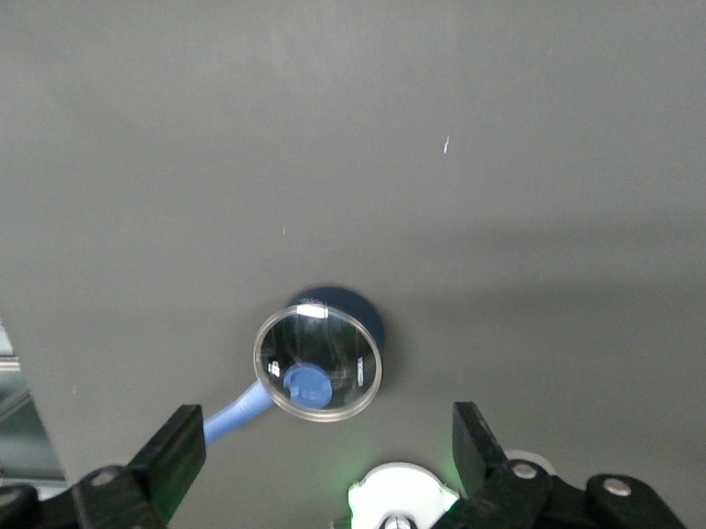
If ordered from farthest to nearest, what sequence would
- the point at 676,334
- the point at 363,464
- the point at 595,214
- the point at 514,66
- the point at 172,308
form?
the point at 363,464
the point at 172,308
the point at 676,334
the point at 595,214
the point at 514,66

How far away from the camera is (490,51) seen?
477mm

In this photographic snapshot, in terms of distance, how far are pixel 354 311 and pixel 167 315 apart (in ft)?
1.04

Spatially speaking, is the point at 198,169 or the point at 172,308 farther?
the point at 172,308

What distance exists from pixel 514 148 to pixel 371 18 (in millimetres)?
224

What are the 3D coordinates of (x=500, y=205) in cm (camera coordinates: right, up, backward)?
(18.0, 8.0, -53.5)

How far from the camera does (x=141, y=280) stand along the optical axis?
0.65 meters

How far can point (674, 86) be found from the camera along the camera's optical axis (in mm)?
462

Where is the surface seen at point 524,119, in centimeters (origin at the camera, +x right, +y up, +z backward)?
(19.6, 17.5, -49.6)

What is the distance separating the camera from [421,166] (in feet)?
1.75

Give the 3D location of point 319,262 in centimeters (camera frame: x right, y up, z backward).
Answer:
(-5.2, 0.9, -59.9)

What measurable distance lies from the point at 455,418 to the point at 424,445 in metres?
0.58

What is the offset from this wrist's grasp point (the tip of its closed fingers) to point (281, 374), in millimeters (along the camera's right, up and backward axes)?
(-88, -76, -397)

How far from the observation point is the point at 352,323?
52.9cm

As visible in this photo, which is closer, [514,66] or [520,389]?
[514,66]

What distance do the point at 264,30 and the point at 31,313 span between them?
0.60m

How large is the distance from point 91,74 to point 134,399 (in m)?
0.52

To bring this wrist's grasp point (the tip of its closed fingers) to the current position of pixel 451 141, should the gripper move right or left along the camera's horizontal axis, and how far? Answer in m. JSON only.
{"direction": "right", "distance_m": 0.125}

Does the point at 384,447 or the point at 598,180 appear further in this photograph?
the point at 384,447

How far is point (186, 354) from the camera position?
688 mm

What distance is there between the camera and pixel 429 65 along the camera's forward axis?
0.49 meters

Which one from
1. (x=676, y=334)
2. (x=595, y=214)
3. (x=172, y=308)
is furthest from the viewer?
(x=172, y=308)

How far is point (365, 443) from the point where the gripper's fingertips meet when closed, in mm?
577

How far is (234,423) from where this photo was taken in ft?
1.99

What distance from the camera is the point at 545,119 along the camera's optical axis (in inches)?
19.40

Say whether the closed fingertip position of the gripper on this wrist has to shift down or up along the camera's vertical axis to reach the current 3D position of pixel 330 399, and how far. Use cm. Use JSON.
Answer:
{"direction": "down", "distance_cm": 9.6}

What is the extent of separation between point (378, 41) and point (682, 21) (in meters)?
0.32
